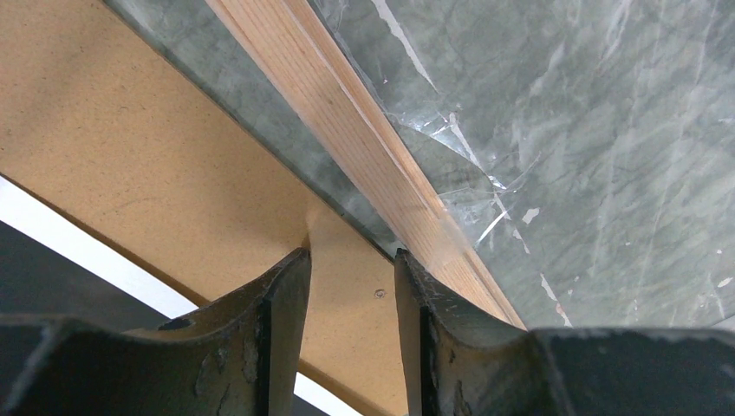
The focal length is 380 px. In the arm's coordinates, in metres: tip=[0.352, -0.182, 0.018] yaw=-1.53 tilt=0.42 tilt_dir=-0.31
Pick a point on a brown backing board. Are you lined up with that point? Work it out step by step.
Brown backing board: pixel (123, 147)
Going straight down, the gripper lands at: (349, 243)
Gap right in the picture ≈ -0.074 m
Gap up in the picture ≈ 0.046 m
Picture right, in the arm's axes = (cos(yaw), sin(yaw)) = (cos(-1.53), sin(-1.53)) = (0.041, -0.999)
Picture up, in the arm's axes = (-sin(yaw), cos(yaw)) = (0.999, 0.041)
Move = gap right * picture right + gap up * picture up = -0.074 * (0.041, -0.999) + 0.046 * (0.999, 0.041) = (0.043, 0.076) m
Target = tip + move = (0.352, -0.182) + (0.043, 0.076) = (0.395, -0.106) m
Distance to move = sqrt(0.043^2 + 0.076^2) = 0.087 m
Lined up (within 0.02 m)? 0.087 >= 0.02, so no
